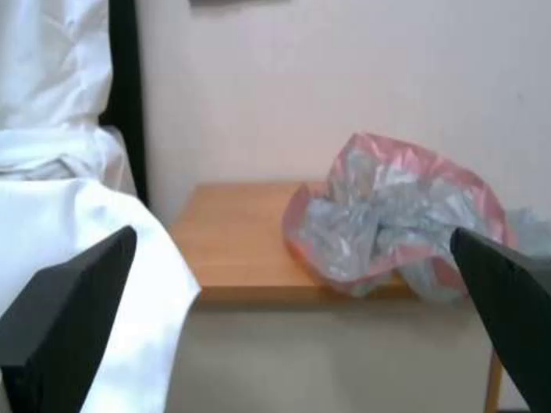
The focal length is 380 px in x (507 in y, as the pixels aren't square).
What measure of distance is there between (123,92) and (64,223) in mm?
525

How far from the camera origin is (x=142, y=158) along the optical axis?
675 mm

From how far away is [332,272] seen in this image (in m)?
0.363

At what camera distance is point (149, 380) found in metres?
0.136

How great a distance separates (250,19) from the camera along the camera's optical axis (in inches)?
25.31

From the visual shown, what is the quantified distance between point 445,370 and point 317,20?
445mm

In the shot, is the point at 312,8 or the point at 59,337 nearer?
the point at 59,337

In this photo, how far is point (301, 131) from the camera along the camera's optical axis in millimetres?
680

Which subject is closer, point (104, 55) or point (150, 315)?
point (150, 315)

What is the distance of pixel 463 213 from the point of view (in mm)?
394

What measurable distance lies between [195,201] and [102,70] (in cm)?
19.3

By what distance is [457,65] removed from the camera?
661 mm

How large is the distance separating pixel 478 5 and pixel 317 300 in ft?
1.654

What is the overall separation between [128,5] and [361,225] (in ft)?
1.515

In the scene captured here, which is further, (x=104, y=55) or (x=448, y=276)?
(x=104, y=55)

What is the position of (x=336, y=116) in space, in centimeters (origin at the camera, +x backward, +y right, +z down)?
(-67.6, 10.6, -11.6)

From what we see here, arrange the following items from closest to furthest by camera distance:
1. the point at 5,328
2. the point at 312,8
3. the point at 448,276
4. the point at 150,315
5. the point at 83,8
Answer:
the point at 5,328 < the point at 150,315 < the point at 448,276 < the point at 83,8 < the point at 312,8

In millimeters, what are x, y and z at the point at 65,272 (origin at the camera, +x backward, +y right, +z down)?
(-86, -49, 12)

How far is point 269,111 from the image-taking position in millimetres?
673

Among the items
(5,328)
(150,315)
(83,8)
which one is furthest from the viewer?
(83,8)

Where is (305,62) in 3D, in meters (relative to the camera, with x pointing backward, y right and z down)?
(-0.657, 0.050, -0.182)

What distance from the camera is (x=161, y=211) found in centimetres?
70.8

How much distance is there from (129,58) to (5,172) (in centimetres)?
28.2
